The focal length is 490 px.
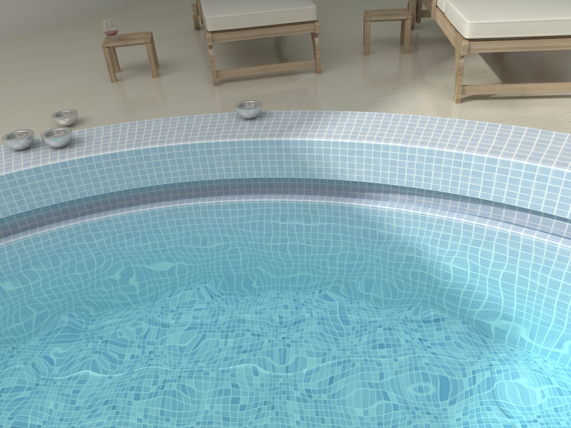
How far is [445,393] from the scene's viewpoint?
148 centimetres

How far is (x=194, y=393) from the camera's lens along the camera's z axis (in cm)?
153

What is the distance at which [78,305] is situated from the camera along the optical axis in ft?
6.25

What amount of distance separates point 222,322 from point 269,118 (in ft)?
3.69

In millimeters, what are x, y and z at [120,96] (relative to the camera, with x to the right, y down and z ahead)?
(-1058, -751, 3164)

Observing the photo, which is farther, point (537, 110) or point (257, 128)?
point (537, 110)

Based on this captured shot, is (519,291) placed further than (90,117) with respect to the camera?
No

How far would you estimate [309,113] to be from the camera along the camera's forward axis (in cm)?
251

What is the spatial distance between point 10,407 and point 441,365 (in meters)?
1.35

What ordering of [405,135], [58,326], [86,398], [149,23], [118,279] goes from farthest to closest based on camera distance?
[149,23] > [405,135] > [118,279] > [58,326] > [86,398]

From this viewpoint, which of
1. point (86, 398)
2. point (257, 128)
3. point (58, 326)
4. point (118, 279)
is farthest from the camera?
point (257, 128)

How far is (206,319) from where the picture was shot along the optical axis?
180cm

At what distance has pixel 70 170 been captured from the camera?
7.40 feet

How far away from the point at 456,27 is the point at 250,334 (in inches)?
80.3

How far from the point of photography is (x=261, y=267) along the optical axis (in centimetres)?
203

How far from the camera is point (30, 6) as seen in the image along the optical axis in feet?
16.4

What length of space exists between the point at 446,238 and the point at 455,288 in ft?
1.05

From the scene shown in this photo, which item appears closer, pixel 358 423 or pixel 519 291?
pixel 358 423

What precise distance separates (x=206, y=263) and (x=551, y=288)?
1335 mm

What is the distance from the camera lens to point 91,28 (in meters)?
5.04

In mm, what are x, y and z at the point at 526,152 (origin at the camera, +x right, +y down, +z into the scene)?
(977, -250, 2009)

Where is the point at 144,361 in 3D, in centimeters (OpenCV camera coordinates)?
(-47, 49, 165)

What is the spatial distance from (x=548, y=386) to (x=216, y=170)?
1614 mm
